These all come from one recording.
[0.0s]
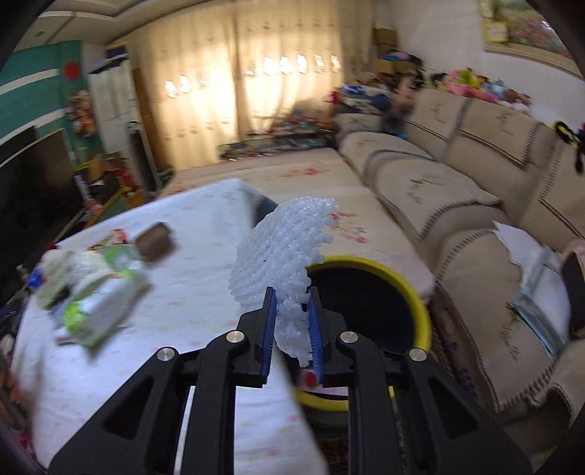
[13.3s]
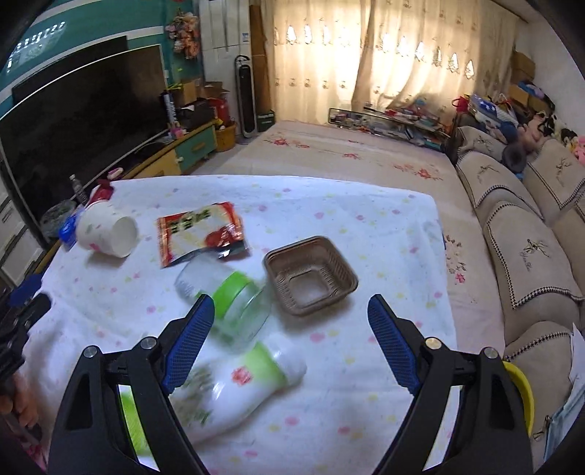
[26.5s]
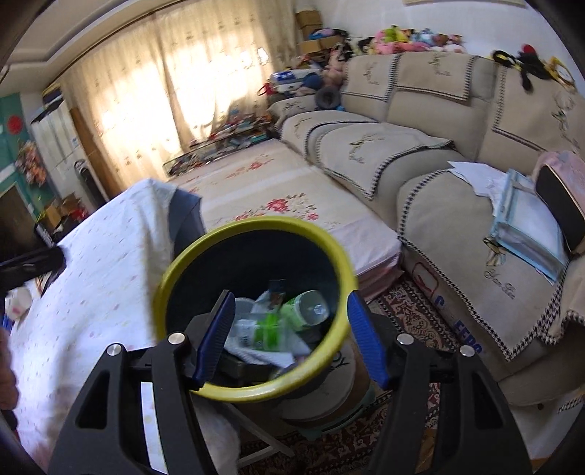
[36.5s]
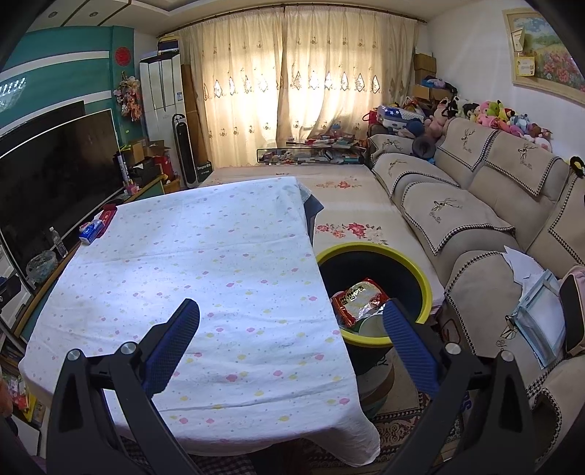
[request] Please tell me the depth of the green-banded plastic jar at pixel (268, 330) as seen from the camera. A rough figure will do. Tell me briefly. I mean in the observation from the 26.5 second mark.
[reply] About 28 centimetres from the camera.
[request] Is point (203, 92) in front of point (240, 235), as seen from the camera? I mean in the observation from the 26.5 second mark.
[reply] nope
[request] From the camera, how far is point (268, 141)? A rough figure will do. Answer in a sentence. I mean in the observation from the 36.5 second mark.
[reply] The depth is 277 centimetres.
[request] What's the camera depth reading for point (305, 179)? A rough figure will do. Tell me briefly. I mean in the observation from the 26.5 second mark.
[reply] 138 centimetres from the camera.
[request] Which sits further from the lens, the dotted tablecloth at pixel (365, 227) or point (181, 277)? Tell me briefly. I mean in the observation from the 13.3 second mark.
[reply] Farther: the dotted tablecloth at pixel (365, 227)
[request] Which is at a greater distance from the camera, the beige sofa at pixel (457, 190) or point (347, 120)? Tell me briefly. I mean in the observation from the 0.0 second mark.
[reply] Farther: point (347, 120)
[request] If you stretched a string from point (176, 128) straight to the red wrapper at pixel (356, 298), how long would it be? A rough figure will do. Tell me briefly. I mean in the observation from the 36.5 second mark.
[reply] Roughly 251 centimetres.
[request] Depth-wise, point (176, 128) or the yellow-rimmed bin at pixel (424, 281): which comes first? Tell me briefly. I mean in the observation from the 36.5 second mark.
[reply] Looks like the yellow-rimmed bin at pixel (424, 281).
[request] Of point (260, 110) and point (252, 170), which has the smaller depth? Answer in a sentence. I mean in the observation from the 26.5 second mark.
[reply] Point (252, 170) is nearer.
